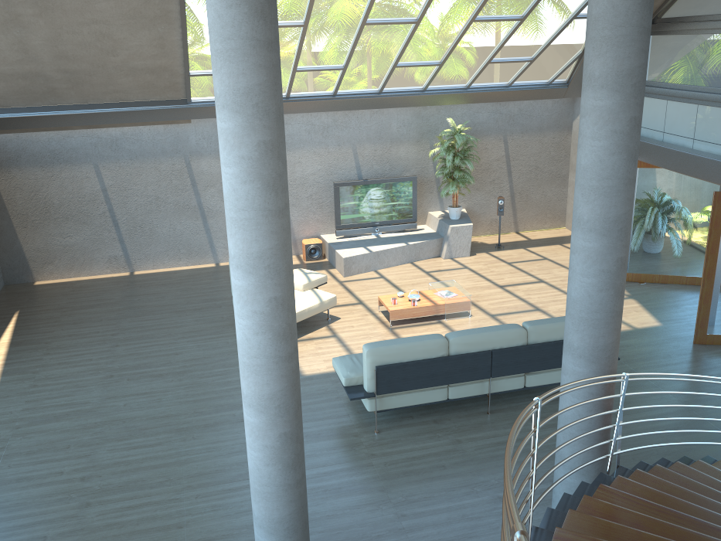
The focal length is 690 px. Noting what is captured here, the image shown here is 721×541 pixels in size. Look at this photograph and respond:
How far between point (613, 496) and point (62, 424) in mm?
5641

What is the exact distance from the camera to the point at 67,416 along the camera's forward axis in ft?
24.5

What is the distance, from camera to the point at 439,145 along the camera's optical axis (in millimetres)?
13046

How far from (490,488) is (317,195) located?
7673 mm

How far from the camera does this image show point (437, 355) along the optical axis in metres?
6.98

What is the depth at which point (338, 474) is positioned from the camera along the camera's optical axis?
250 inches

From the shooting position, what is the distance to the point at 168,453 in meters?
6.74

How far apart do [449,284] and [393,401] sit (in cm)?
349

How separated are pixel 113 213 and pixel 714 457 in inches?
384

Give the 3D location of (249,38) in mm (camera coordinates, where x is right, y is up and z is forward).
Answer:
(-585, 1219, 3588)

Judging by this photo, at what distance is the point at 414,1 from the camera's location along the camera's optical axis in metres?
8.65

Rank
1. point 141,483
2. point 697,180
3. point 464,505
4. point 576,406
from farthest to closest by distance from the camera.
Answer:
1. point 697,180
2. point 141,483
3. point 464,505
4. point 576,406

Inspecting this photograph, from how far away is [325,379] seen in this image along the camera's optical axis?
8.16 meters

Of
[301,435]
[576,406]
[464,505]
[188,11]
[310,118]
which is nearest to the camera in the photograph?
[576,406]

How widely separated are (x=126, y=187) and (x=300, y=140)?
10.4ft

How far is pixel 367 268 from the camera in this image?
11874 mm

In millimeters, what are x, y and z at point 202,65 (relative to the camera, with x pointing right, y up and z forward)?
(-2195, 2841, 9450)

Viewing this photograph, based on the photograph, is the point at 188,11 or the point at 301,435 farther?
the point at 188,11

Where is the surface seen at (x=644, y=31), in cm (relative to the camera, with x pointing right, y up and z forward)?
(171, 144, 416)

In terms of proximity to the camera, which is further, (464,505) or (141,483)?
(141,483)

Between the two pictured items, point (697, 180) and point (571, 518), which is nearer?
point (571, 518)

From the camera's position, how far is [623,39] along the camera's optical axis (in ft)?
13.6

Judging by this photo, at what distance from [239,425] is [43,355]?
136 inches
